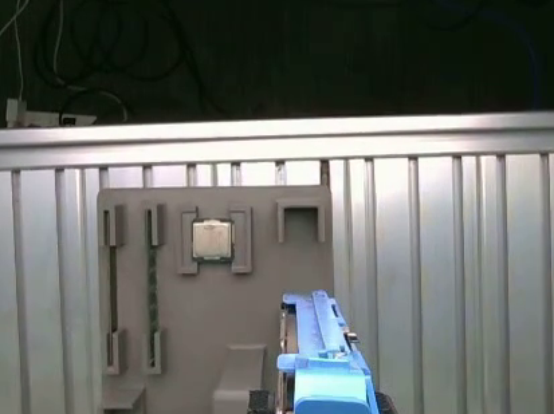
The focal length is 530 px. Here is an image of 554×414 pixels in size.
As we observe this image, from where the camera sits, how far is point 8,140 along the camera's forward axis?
0.483 metres

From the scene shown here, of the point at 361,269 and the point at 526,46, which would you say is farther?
the point at 526,46

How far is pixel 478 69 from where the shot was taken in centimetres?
131.0

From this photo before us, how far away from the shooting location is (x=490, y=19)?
130.5cm

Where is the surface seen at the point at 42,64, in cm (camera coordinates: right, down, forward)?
(-58.9, -35.7, 134.0)

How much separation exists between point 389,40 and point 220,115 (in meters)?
0.460

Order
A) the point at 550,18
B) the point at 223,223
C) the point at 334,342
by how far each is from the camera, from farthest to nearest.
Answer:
the point at 550,18, the point at 223,223, the point at 334,342

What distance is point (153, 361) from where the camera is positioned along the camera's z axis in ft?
1.509

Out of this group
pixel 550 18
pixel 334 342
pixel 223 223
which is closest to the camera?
pixel 334 342

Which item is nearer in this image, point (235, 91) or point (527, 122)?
point (527, 122)

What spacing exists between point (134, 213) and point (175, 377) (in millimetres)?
150

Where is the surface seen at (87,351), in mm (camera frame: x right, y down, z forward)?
(-172, 132, 485)

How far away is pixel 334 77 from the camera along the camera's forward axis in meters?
1.318

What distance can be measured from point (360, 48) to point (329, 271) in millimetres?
968

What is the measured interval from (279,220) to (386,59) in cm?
98.7

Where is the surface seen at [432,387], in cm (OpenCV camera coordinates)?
(14.2, 16.6, 47.9)

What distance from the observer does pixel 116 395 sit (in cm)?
45.5

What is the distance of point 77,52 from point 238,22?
0.411 meters

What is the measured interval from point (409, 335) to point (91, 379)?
11.54 inches

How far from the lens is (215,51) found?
132.4 centimetres

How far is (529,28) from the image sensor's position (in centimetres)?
130.3

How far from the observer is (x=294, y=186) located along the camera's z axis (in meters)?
0.474

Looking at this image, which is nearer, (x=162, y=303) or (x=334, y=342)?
(x=334, y=342)
